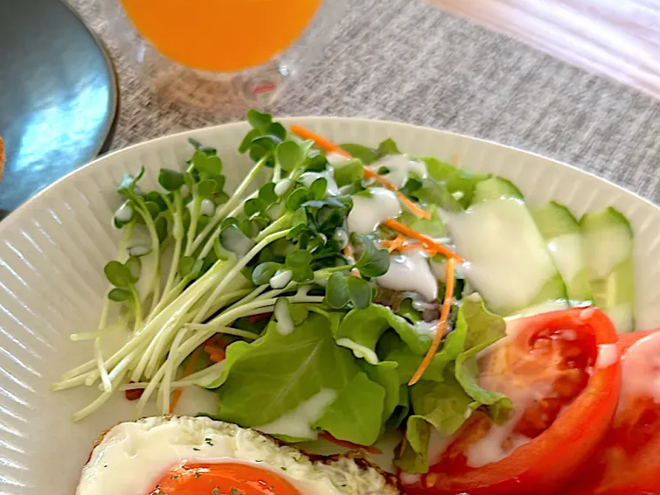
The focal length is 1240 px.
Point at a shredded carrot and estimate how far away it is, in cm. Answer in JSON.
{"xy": [364, 170], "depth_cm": 37.1}
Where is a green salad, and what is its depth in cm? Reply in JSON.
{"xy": [338, 286], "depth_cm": 33.5}
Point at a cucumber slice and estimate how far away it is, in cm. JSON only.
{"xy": [610, 264], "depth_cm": 37.1}
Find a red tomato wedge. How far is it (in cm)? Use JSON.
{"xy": [541, 414], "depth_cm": 33.4}
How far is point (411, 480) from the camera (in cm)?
33.5
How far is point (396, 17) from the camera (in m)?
0.500
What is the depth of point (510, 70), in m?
0.483
